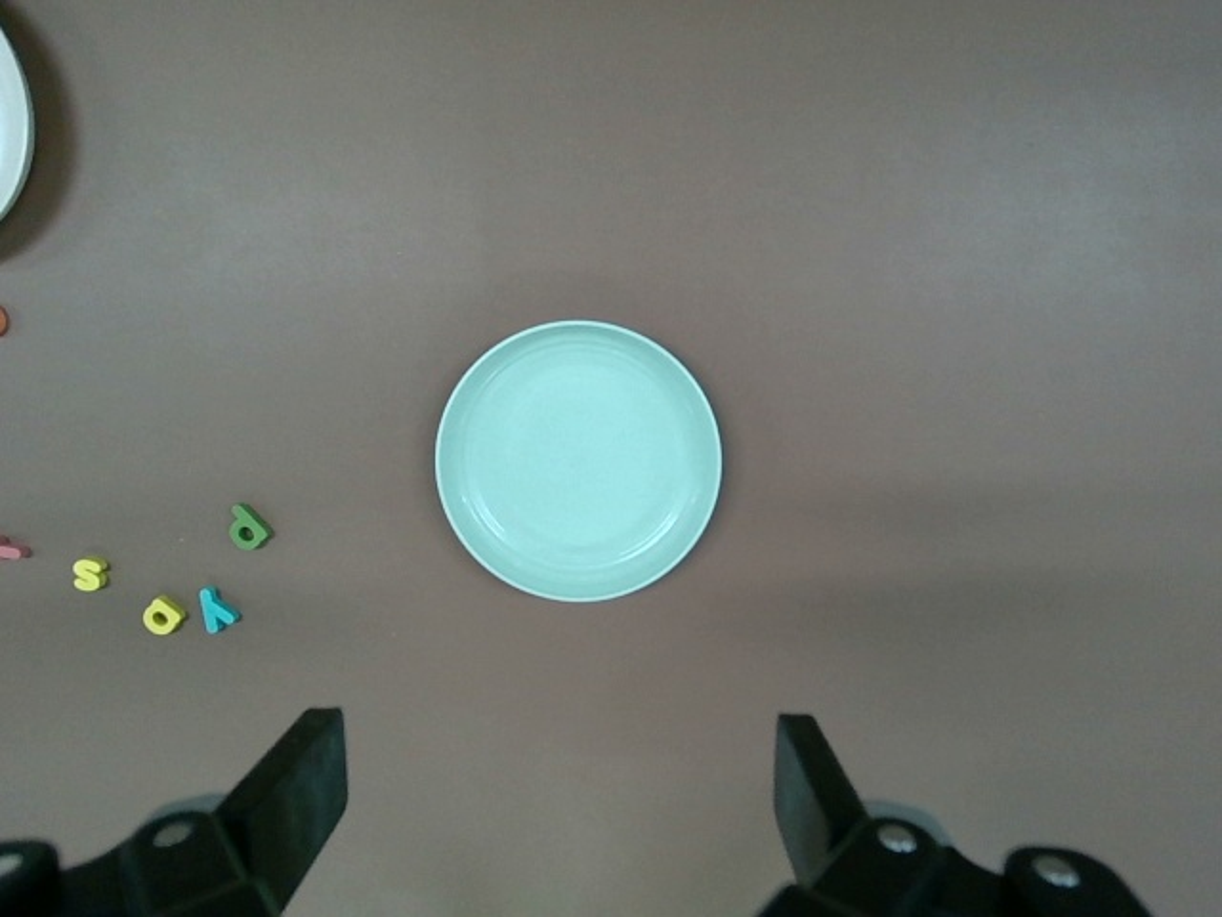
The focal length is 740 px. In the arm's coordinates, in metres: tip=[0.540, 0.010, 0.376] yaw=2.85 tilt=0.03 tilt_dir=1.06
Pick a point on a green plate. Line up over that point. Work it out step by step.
Green plate: pixel (577, 463)
Where the gripper would land: (599, 469)
Gap right in the picture ≈ -0.015 m
Gap up in the picture ≈ 0.005 m
Picture right, in the arm's axes = (cos(yaw), sin(yaw)) = (cos(2.85), sin(2.85)) = (-0.958, 0.287)
Picture up, in the arm's axes = (-sin(yaw), cos(yaw)) = (-0.287, -0.958)
Move = gap right * picture right + gap up * picture up = -0.015 * (-0.958, 0.287) + 0.005 * (-0.287, -0.958) = (0.013, -0.009) m
Goal = tip + move = (0.540, 0.010) + (0.013, -0.009) = (0.553, 0.001) m
Length of the move = sqrt(0.013^2 + (-0.009)^2) = 0.016 m
Lined up to begin with (within 0.02 m)? 0.016 < 0.02, so yes
